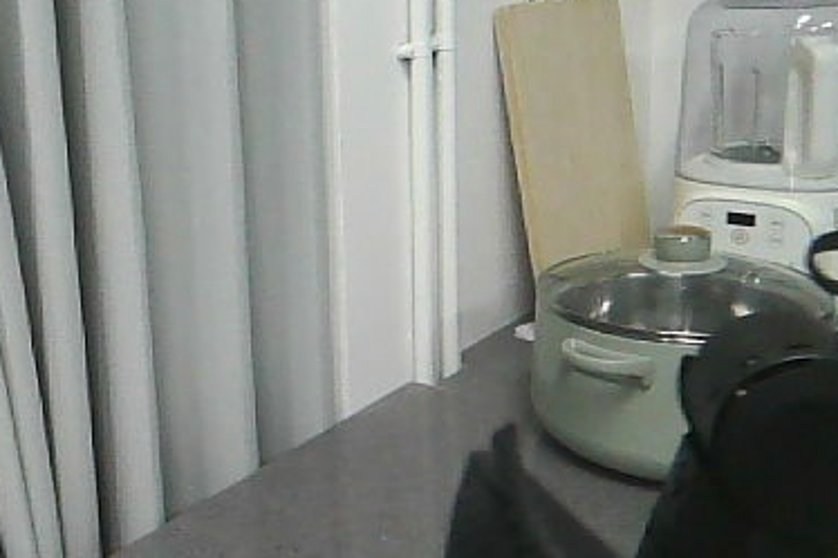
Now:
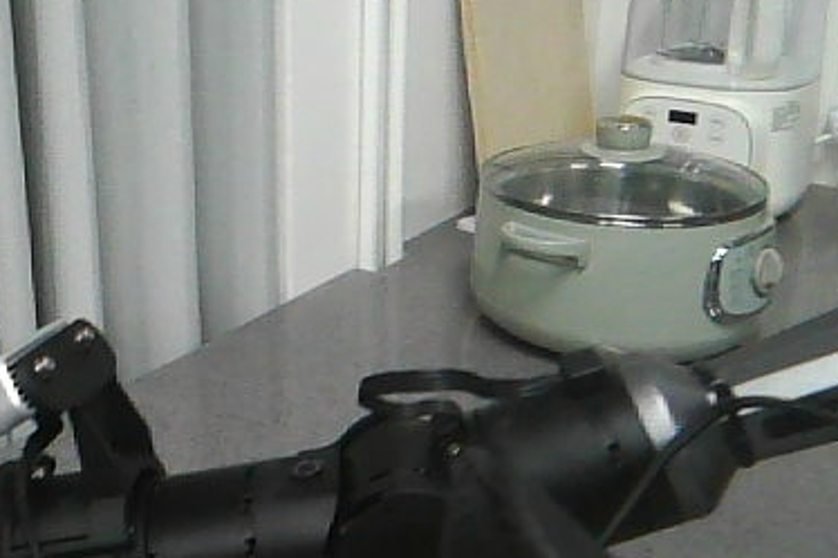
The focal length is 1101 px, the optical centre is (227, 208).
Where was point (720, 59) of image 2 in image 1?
[776, 159]
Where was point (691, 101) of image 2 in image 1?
[748, 203]
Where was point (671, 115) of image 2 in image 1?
[728, 217]
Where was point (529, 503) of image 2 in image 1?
on the gripper
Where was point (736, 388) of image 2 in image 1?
moved
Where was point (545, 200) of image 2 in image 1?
[604, 310]
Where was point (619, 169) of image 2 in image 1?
[678, 279]
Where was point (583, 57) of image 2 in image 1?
[635, 157]
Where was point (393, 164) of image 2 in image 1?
[446, 275]
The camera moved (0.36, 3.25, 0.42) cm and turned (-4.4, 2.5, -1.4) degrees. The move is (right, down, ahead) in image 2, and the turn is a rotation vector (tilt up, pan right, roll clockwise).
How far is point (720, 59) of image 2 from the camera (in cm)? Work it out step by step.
Match in image 1: (776, 159)
Lens distortion: small
With the camera's turn undone = (776, 159) rotated by (4.4, -2.5, 1.4) degrees = (722, 88)
Parallax in y = 88 - 59 = 29 px
Pixels from centre = 88 - 208 = -120 px
Depth = (focal length × move down - pixels from centre × move ahead) / parallax = (1101 × 3.25 - (-120) × 0.42) / 29 = (3578.25 - (-50.4)) / 29 = 3628.65 / 29 = 125.1 cm
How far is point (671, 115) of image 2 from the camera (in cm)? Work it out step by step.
Match in image 1: (728, 217)
Lens distortion: small
With the camera's turn undone = (728, 217) rotated by (4.4, -2.5, 1.4) degrees = (673, 144)
Parallax in y = 144 - 115 = 29 px
Pixels from centre = 144 - 208 = -64 px
Depth = (focal length × move down - pixels from centre × move ahead) / parallax = (1101 × 3.25 - (-64) × 0.42) / 29 = (3578.25 - (-26.88)) / 29 = 3605.13 / 29 = 124.3 cm
